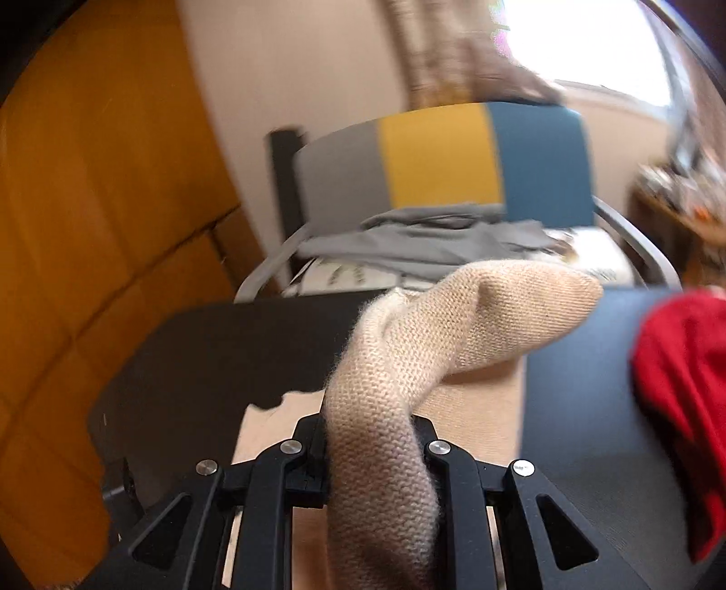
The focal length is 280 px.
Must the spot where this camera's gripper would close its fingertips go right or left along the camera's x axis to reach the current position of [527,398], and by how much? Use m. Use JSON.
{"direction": "right", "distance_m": 0.193}

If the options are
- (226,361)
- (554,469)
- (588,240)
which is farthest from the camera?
(588,240)

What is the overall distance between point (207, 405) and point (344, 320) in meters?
0.291

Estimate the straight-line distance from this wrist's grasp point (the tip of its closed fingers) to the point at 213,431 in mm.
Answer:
360

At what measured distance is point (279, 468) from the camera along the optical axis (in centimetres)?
6.6

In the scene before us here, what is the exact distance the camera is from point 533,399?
10.95 inches

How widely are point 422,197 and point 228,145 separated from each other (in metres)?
1.130

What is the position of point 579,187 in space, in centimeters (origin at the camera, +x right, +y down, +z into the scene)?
(73.2, -44.1, 65.5)

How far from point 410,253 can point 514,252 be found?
0.291 m

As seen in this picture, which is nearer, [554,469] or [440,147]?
[554,469]

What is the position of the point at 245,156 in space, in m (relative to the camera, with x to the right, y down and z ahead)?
(-0.624, -0.874, 1.236)

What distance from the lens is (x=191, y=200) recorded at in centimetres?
108.6

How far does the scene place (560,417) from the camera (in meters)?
0.245

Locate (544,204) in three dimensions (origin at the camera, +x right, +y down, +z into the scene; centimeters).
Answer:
(60.4, -38.0, 72.9)

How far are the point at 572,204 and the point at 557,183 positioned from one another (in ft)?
0.289

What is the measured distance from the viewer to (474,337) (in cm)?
12.5

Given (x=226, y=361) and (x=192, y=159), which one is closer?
(x=226, y=361)

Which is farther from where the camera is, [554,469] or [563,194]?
[563,194]

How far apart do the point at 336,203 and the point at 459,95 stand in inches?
25.62

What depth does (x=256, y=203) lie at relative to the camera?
4.670ft

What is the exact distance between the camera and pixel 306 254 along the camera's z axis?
0.977 metres

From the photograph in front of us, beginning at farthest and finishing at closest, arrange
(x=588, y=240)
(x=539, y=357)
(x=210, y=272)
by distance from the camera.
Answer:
(x=210, y=272), (x=588, y=240), (x=539, y=357)

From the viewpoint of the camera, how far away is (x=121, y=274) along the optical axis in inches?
30.97

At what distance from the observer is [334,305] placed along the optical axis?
0.554m

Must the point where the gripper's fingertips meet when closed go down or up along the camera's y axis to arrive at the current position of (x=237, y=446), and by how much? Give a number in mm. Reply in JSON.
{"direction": "down", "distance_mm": 137}

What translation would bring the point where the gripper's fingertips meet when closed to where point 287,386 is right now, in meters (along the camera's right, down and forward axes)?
(-0.113, 0.066, 0.280)

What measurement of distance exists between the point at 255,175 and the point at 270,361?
4.139ft
